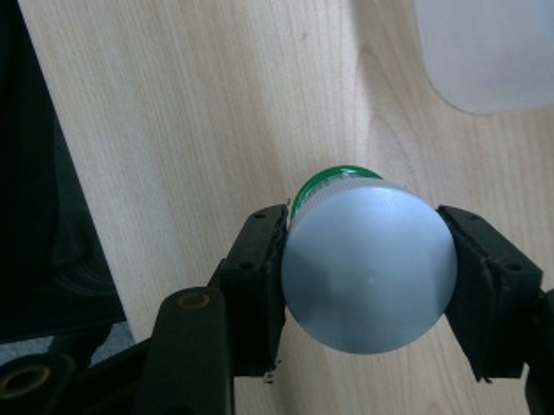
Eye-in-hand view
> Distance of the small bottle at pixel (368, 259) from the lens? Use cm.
8.2
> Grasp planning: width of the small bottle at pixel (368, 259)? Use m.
0.038
